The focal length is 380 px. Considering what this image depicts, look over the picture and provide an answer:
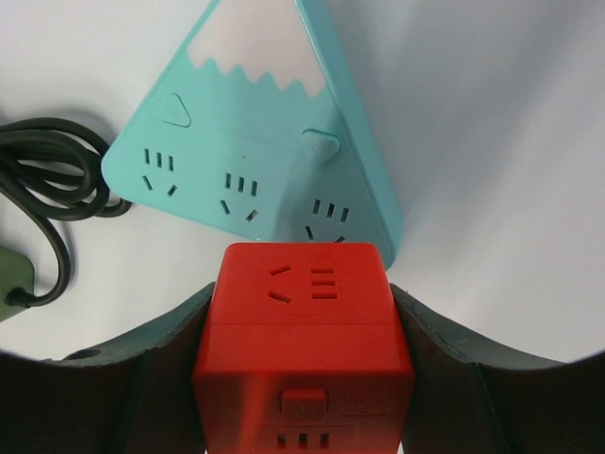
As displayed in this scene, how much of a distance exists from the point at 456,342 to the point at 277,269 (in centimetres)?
5.8

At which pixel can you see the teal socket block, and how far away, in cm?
(255,138), 16.1 cm

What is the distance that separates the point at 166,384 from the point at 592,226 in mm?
191

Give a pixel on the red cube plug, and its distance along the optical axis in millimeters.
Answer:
(304,352), 98 millimeters

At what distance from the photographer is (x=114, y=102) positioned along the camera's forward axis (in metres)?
0.212

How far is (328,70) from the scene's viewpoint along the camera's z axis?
14.2cm

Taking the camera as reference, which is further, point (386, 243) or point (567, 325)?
point (567, 325)

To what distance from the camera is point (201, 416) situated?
0.101m

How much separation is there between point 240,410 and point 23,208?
0.691 ft

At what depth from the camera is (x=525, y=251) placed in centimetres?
18.4

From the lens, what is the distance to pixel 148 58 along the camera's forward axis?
197 millimetres

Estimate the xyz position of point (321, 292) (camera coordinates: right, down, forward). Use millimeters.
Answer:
(6, 20, 114)

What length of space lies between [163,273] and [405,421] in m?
0.188

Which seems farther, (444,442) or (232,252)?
(232,252)

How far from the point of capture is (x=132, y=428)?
0.065m

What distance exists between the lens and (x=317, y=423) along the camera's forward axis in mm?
102

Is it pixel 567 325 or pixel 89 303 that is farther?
pixel 89 303

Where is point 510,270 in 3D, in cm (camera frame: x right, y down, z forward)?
(10.5, 2.2, 18.9)

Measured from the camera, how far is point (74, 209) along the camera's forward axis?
222 millimetres
